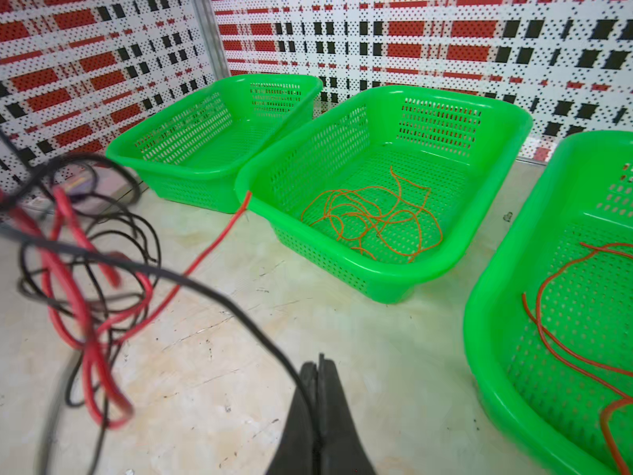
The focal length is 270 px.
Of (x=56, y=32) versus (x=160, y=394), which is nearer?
(x=160, y=394)

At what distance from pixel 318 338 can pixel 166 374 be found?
6.10 inches

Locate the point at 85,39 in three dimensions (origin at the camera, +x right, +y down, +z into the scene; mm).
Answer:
(-470, -375, 531)

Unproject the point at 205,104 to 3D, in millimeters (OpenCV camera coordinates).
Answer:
(-244, -274, 580)

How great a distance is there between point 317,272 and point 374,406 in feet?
0.485

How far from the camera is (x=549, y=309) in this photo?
0.271m

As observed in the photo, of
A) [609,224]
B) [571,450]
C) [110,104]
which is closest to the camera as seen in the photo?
[571,450]

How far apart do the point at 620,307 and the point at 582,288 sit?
3.1cm

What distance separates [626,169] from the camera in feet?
1.019

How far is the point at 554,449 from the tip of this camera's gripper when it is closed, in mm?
127

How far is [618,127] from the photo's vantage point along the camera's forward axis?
1.348 feet

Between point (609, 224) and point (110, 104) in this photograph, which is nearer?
point (609, 224)

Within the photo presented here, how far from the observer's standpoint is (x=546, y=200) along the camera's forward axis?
0.823ft

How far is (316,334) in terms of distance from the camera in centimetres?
28.2

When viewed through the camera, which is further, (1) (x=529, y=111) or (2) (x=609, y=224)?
(1) (x=529, y=111)

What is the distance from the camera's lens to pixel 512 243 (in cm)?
21.7

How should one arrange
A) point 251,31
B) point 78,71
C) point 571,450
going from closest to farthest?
point 571,450, point 78,71, point 251,31

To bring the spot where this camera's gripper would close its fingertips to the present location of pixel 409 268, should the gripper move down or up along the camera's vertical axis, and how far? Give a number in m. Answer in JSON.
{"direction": "up", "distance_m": 0.027}

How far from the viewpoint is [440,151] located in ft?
1.546

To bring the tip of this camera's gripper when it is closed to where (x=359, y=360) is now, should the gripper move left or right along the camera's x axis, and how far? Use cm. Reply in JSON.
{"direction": "right", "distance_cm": 4.2}

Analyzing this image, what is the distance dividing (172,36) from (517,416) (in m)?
0.892

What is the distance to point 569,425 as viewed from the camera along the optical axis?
0.208m

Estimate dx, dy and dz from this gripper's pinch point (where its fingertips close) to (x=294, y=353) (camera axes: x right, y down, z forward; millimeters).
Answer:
(-23, 60, 174)

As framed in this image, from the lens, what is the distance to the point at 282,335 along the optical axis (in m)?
0.283

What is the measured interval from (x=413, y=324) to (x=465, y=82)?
0.450 metres

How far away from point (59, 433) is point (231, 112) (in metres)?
0.605

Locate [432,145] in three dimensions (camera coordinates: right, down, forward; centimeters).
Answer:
(20.9, -15.5, 47.7)
